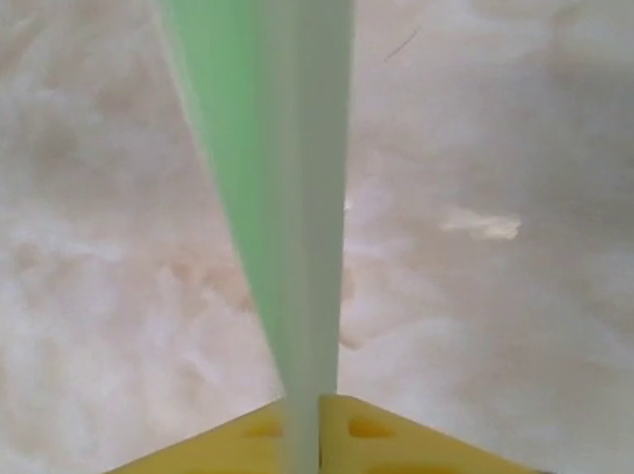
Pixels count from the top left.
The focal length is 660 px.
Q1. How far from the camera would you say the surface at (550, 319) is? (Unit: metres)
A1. 0.165 metres

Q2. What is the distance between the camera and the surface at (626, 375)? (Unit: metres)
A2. 0.156 metres

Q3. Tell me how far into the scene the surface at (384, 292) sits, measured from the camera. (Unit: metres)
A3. 0.191 metres

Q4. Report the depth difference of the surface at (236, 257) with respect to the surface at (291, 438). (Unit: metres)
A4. 0.141 metres

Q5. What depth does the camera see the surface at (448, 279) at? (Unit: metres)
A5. 0.180 metres

